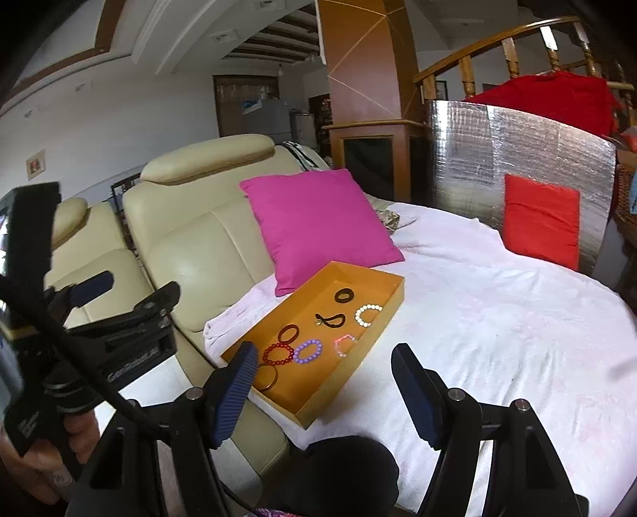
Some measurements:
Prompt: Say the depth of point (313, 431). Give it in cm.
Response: 33.4 cm

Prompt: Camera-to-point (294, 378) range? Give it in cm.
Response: 41.1 cm

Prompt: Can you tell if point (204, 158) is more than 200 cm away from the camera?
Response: No

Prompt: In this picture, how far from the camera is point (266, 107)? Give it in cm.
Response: 349.0 cm

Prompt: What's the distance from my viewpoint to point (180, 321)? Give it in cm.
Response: 58.6 cm

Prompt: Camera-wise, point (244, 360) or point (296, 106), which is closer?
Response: Point (244, 360)

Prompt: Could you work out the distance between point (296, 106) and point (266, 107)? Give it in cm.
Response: 149.2 cm

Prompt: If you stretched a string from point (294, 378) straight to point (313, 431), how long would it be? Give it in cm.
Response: 10.7 cm

